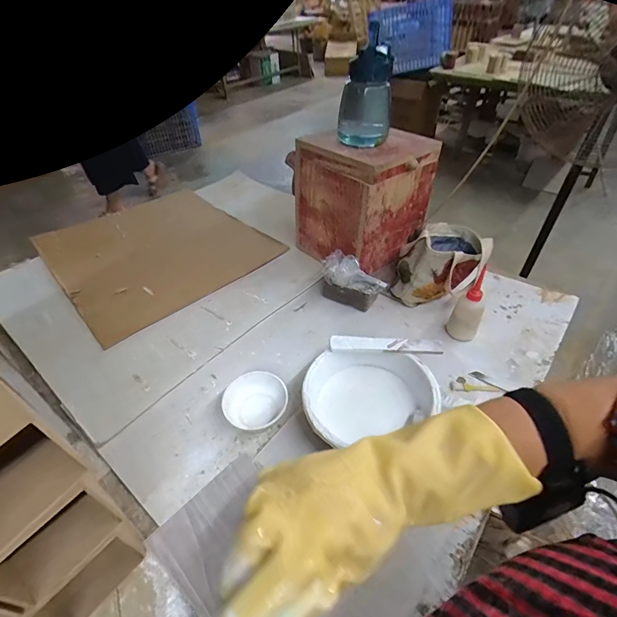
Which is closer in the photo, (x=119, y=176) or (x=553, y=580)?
(x=553, y=580)

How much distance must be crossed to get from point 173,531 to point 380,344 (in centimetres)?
45.9

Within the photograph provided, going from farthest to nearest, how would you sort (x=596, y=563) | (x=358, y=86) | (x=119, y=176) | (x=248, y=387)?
1. (x=119, y=176)
2. (x=358, y=86)
3. (x=248, y=387)
4. (x=596, y=563)

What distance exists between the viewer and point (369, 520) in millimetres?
246

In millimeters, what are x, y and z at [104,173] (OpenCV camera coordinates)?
(-1297, -858, 2320)

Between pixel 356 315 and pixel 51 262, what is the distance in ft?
3.100

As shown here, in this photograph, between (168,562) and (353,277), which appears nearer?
(168,562)

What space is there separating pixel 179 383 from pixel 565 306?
0.898 meters

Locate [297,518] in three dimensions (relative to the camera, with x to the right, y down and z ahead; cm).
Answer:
(-0.7, 13.6, 23.7)

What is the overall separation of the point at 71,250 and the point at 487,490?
1262 millimetres

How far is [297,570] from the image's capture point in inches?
8.54

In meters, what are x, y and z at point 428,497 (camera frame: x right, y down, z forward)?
(0.088, 0.138, 0.267)

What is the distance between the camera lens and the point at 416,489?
267mm

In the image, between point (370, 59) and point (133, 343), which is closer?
point (370, 59)

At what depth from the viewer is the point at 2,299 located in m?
0.916

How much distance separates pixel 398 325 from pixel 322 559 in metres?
0.673

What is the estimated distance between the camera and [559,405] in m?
0.293

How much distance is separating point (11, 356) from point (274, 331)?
583mm

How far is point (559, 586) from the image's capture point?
204mm

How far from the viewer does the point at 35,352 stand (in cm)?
80.2

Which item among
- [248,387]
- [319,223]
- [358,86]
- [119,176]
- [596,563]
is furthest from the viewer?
[119,176]

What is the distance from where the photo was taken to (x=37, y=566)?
41.4 cm

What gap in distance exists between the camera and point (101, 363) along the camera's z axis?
77.7cm
